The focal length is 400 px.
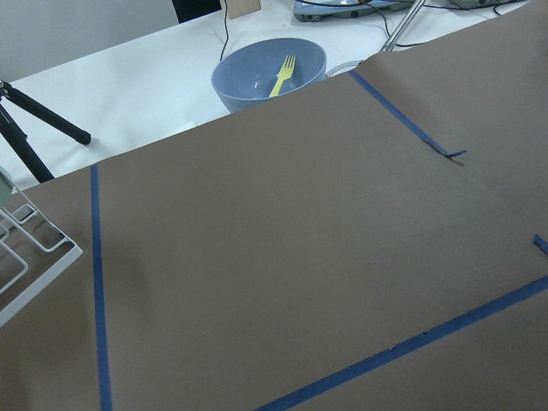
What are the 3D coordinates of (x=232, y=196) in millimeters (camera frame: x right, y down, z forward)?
(-50, -14, 477)

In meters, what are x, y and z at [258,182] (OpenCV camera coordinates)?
(-0.020, -0.030, 0.483)

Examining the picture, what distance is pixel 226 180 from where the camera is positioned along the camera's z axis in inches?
19.58

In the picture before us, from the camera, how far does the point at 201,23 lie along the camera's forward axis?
104.5 cm

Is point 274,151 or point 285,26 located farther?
point 285,26

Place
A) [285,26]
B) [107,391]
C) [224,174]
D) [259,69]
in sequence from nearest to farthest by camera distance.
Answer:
1. [107,391]
2. [224,174]
3. [259,69]
4. [285,26]

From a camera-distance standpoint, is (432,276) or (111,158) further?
(111,158)

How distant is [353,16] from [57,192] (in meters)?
0.726

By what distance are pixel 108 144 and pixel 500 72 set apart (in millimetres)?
676

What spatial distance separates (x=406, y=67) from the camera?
57.1 centimetres

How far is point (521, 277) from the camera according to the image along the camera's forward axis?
0.344 meters

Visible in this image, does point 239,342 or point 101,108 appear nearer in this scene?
point 239,342

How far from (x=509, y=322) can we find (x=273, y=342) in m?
0.196

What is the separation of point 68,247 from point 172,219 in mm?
127

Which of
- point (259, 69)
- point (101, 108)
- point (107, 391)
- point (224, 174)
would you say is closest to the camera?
point (107, 391)

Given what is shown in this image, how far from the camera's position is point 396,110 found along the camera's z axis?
515 millimetres

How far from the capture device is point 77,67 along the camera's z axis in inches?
40.42

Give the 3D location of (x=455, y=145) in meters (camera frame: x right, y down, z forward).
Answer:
(0.207, -0.072, 0.457)

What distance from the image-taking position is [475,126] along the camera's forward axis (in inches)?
18.50

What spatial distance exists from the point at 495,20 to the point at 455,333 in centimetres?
51.4

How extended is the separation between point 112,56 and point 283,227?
83.5 centimetres

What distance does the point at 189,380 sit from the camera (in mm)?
346

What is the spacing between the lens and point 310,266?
39.4 cm
